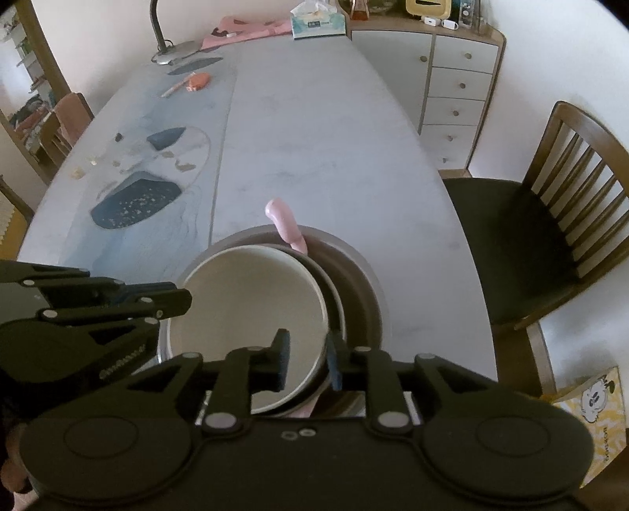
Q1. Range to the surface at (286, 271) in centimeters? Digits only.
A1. 18.1

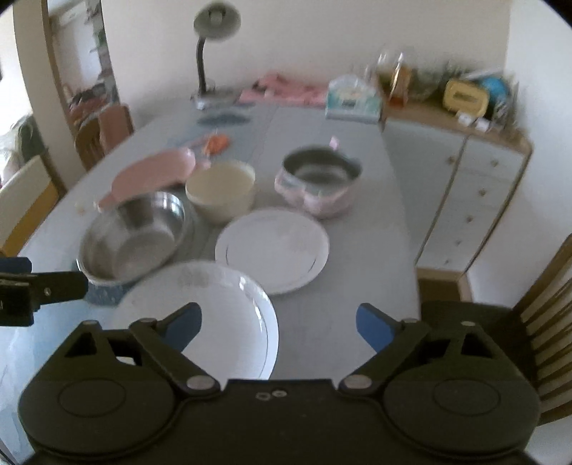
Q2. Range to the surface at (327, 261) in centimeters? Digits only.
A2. 37.5

